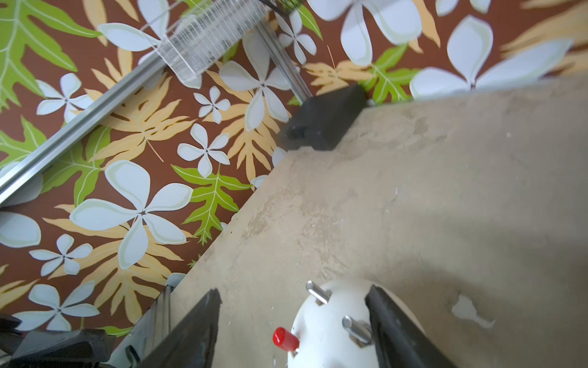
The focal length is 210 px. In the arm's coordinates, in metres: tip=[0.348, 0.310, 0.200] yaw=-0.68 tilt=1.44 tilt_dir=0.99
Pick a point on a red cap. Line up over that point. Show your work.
Red cap: at (286, 341)
Spot straight below the gripper: (365, 355)
Offset right in the image ~ -0.051 m
Offset up in the image ~ 0.012 m
Image right, in the arm's axes = (cos(yaw), sin(yaw)) = (cos(-0.68), sin(-0.68)) = (0.778, -0.629)
Image up, in the arm's axes = (-sin(yaw), cos(yaw)) = (0.629, 0.778)
Move = offset right * image right + offset up * image up = -0.051 * (0.778, -0.629) + 0.012 * (0.629, 0.778) = (-0.032, 0.041) m
New position = tip + move = (0.348, 0.310) + (-0.032, 0.041) = (0.316, 0.351) m
Distance to move = sqrt((-0.032)**2 + 0.041**2) = 0.052 m
Lined up before the move (within 0.02 m)? 0.052 >= 0.02, so no
